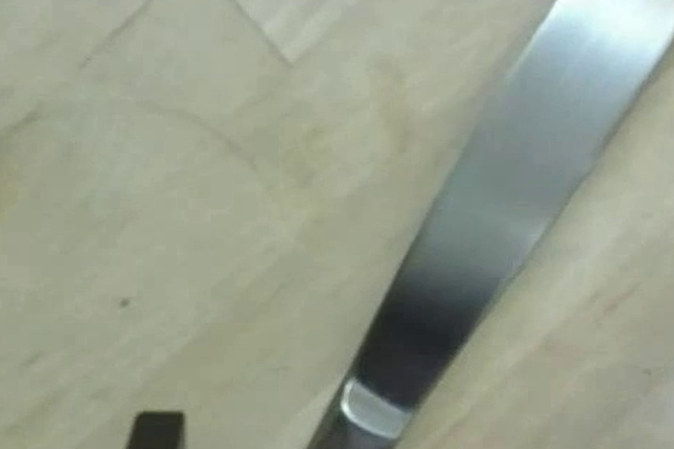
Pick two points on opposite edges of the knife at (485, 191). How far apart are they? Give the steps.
Physical size ~ 2.1 cm
Edge pixels: (452, 170), (545, 230)
Apparent size = sqrt((545 - 452)**2 + (230 - 170)**2) = 111 px
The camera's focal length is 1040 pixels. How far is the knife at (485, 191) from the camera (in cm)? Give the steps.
Distance from the camera = focal length * physical size / apparent size = 1040 * 2.1 / 111 = 19.7 cm
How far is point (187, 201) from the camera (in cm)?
18.0
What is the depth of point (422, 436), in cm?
19.8
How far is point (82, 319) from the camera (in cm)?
18.1
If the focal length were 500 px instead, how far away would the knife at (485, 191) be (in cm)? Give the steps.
Distance from the camera = focal length * physical size / apparent size = 500 * 2.1 / 111 = 9.5 cm
